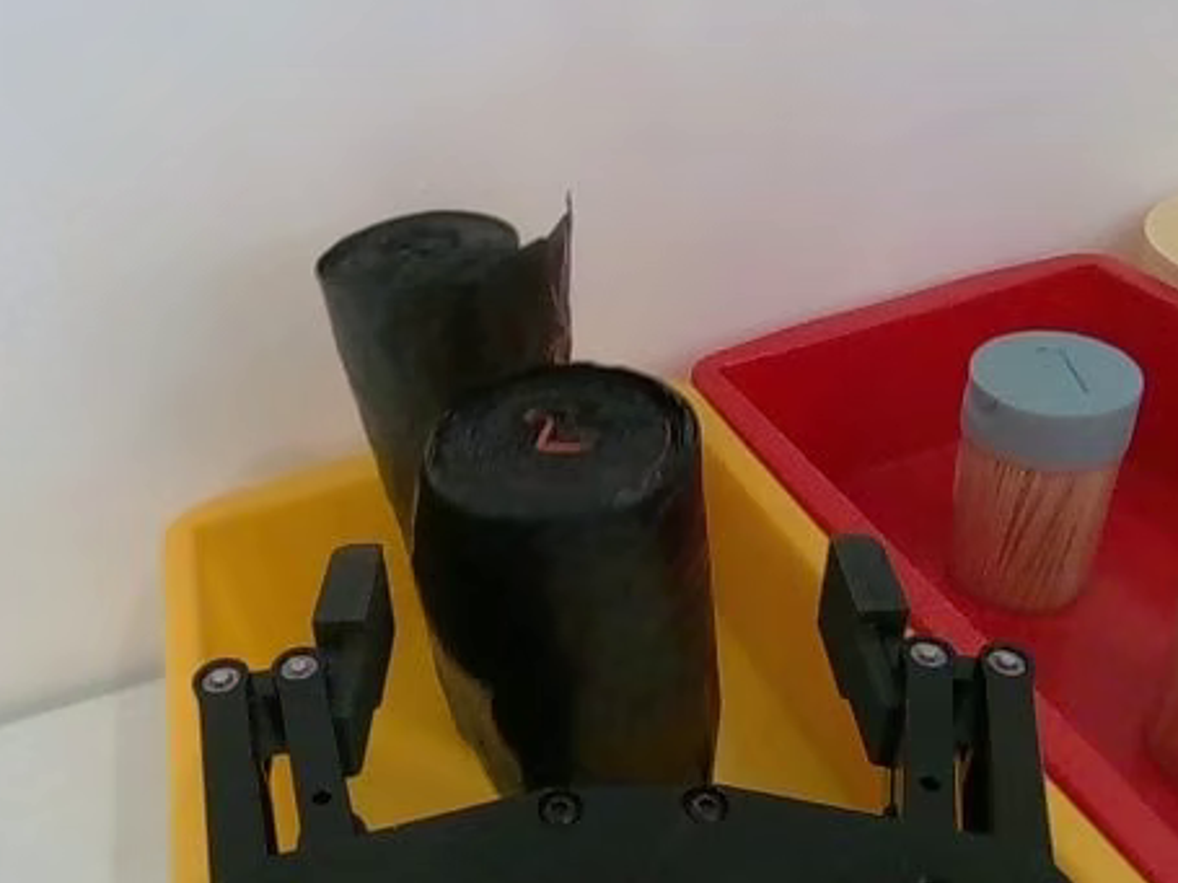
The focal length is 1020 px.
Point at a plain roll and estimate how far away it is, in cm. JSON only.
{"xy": [428, 304], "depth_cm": 22.6}
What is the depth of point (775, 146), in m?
0.36
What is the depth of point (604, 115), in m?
0.34
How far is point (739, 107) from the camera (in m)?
0.35
